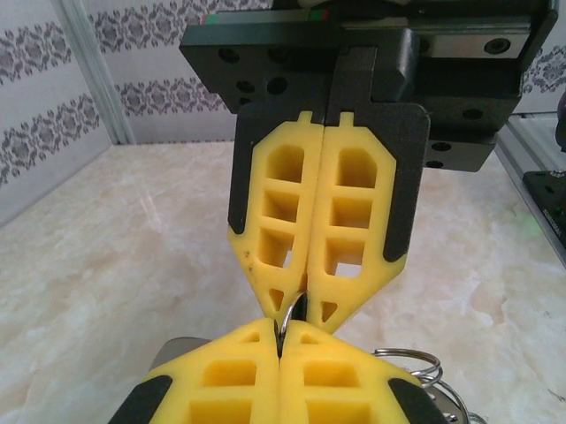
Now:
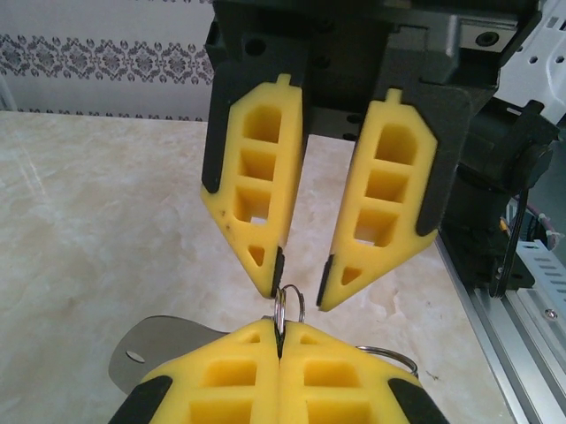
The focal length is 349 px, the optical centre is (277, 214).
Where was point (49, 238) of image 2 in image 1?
[160, 245]
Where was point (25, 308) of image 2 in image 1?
[140, 303]
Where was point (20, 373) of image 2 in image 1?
[137, 357]
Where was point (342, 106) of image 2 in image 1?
moved
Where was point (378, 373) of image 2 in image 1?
on the gripper
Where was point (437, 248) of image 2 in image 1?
[556, 254]
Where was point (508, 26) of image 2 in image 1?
moved
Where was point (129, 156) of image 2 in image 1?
[225, 175]
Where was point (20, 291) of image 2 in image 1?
[137, 290]
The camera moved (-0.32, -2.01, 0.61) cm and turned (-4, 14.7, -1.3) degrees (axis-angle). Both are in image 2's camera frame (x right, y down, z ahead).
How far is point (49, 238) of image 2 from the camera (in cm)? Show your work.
Match in image 1: (160, 245)
Lens distortion: small
Without the rotation = (160, 245) rotated by (4, -14.7, 1.3) degrees = (49, 219)
Parallax in y = 219 - 238 = -19 px
Pixels from centre = 219 - 214 = 5 px
Depth = (focal length * move down - pixels from centre * move ahead) / parallax = (349 * (-2.01) - 5 * 0.61) / (-19) = (-701.49 - 3.05) / (-19) = -704.54 / (-19) = 37.1 cm
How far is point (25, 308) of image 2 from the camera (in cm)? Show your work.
Match in image 1: (140, 303)
Lens distortion: small
Without the rotation = (140, 303) rotated by (4, -14.7, 1.3) degrees = (24, 284)
Parallax in y = 284 - 308 = -24 px
Pixels from centre = 284 - 214 = 70 px
Depth = (focal length * move down - pixels from centre * move ahead) / parallax = (349 * (-2.01) - 70 * 0.61) / (-24) = (-701.49 - 42.7) / (-24) = -744.19 / (-24) = 31.0 cm
